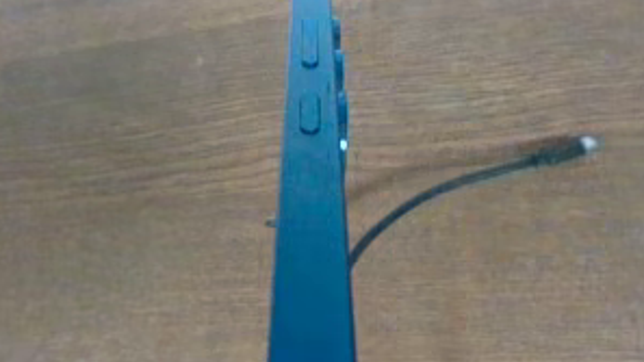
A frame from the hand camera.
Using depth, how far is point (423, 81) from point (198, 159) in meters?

0.132

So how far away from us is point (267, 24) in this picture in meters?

0.419

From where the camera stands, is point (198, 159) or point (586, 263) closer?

point (586, 263)

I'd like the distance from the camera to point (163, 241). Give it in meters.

0.387

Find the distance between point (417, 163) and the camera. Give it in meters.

0.362

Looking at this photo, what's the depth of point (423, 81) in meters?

0.378

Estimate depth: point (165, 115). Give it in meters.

0.417

